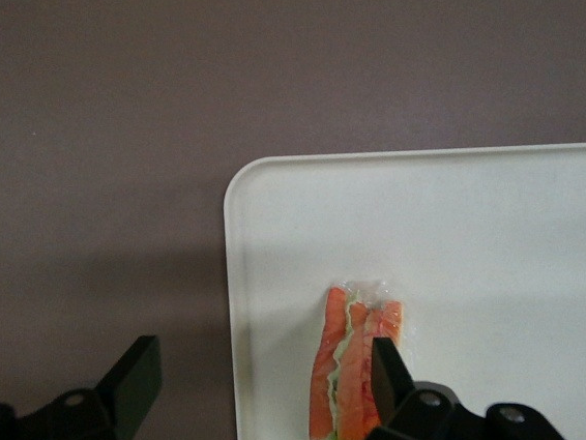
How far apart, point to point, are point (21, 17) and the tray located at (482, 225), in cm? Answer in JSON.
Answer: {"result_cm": 35.5}
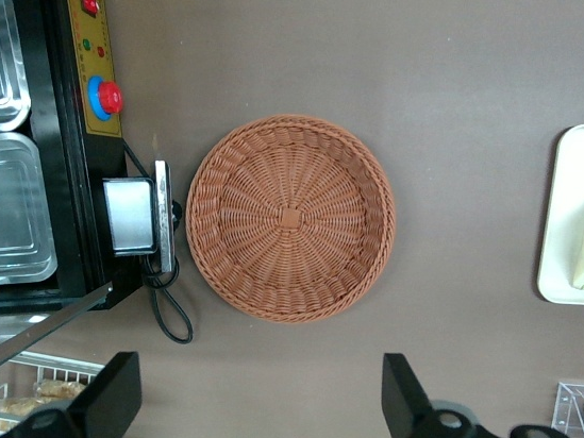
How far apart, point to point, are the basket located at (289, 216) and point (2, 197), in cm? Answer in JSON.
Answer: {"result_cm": 38.4}
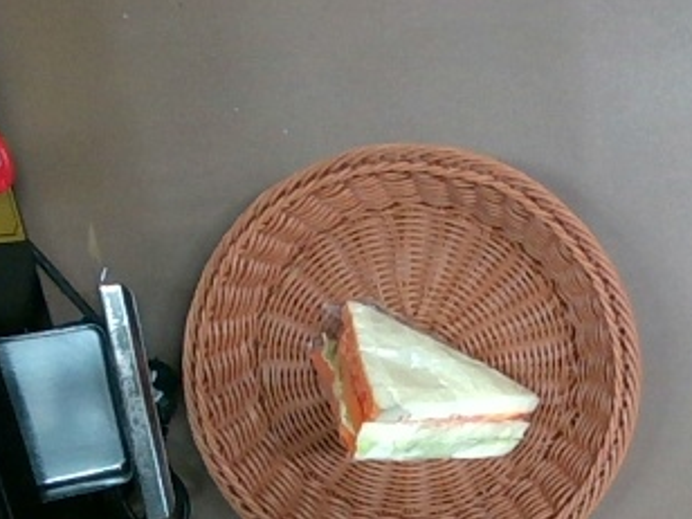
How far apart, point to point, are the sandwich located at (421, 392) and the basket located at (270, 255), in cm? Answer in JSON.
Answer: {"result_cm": 14.6}
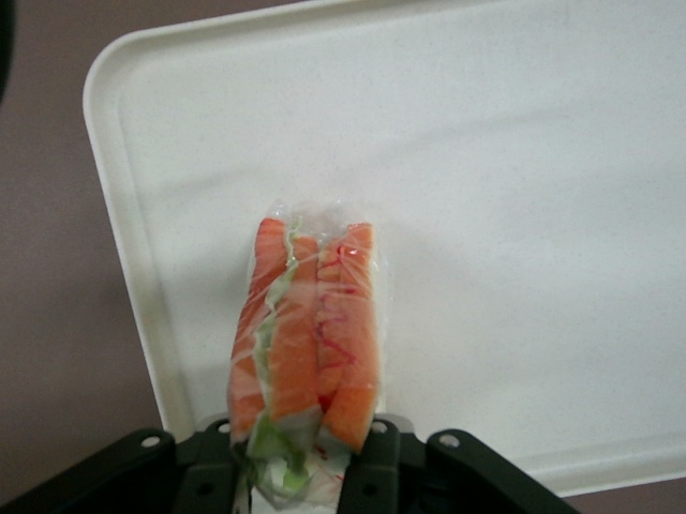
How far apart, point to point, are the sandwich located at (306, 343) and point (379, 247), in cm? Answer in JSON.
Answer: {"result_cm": 10.6}
